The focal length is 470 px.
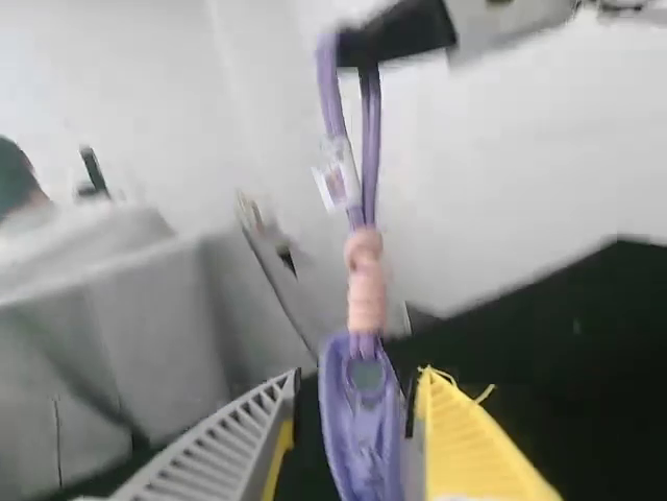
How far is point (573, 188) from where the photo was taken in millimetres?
1050

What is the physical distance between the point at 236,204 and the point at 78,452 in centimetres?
162.7

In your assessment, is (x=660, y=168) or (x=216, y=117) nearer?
(x=660, y=168)

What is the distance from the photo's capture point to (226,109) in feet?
7.002

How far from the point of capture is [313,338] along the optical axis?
31.39 inches

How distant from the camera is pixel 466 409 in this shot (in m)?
0.102

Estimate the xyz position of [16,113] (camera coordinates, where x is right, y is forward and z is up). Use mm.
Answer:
(-1296, 2012, 562)

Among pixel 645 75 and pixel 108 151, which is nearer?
pixel 645 75

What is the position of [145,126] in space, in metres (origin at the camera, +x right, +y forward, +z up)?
(-0.778, 2.093, 0.524)

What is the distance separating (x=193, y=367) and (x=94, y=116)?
172.9cm

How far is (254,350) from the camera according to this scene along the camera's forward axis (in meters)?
0.751

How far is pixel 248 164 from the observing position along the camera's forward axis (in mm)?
2191

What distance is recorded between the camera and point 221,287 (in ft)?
2.405

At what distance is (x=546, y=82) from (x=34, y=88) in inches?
77.99

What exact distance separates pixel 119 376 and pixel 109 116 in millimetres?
1687

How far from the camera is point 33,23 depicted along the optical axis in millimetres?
1964

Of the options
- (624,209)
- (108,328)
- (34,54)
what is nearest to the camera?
(108,328)

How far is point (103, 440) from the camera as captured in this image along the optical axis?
0.670 m

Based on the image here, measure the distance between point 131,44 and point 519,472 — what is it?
7.585 feet

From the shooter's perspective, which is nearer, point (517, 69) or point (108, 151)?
point (517, 69)

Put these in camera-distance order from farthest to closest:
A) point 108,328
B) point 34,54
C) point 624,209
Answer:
point 34,54
point 624,209
point 108,328

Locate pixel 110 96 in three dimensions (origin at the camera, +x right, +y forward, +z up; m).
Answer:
(-0.910, 2.052, 0.643)

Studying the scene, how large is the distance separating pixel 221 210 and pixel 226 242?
4.945ft
